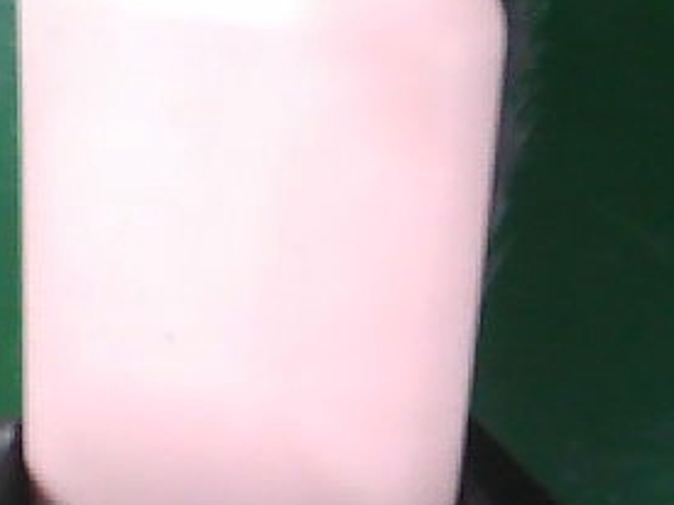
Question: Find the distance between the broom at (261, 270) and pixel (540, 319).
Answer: 5.3 in

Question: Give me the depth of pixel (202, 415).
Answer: 3.8 in

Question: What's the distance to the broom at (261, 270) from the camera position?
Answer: 3.7 in

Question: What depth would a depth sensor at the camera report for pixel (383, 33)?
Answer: 3.6 in

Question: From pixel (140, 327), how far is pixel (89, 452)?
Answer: 0.5 in

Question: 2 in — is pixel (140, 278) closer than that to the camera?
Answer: no

